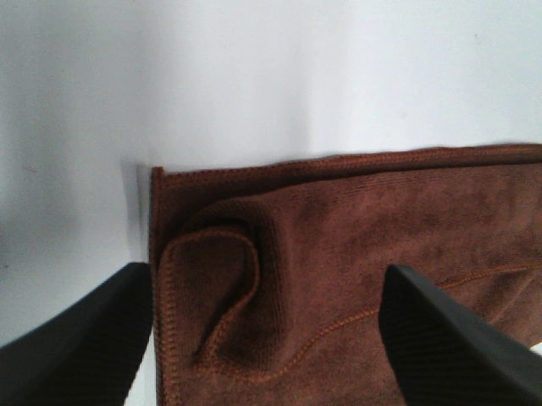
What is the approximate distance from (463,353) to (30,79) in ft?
0.45

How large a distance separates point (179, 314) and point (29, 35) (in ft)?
0.35

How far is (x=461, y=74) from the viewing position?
222 millimetres

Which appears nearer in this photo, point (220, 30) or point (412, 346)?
point (412, 346)

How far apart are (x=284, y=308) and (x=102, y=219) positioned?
3.22 inches

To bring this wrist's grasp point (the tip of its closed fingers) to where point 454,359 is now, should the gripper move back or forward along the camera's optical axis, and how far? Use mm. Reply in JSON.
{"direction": "back", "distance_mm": 39}

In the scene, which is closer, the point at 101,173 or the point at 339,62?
the point at 101,173

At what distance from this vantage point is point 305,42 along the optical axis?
0.17 meters

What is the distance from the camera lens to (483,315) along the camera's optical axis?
0.26 m

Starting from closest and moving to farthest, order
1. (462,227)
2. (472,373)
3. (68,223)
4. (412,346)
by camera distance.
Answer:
(472,373) < (412,346) < (68,223) < (462,227)

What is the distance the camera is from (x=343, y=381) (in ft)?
0.69

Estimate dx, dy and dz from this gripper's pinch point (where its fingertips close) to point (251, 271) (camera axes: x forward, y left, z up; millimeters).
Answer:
(52, 7, -5)

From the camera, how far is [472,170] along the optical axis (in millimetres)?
236

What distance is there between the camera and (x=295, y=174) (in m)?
0.18

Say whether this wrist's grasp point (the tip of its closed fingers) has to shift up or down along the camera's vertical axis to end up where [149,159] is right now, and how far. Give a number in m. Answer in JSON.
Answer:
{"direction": "up", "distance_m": 0.041}

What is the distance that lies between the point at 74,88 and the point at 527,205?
266mm

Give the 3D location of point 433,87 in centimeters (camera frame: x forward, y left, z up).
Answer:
(21.3, -8.3, 4.9)

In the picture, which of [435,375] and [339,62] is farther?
[339,62]

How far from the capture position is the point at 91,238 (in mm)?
144

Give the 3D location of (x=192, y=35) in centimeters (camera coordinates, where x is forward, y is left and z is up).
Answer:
(15.1, 2.8, 5.4)

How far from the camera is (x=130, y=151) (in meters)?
0.15

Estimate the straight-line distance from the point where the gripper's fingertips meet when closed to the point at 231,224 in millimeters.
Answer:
52

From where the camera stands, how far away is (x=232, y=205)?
0.16 metres

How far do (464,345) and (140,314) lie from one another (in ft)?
0.25

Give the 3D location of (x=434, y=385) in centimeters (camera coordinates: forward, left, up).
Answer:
(9.0, -3.5, -4.3)

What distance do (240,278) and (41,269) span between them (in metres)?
0.07

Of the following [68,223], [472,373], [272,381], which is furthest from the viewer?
[272,381]
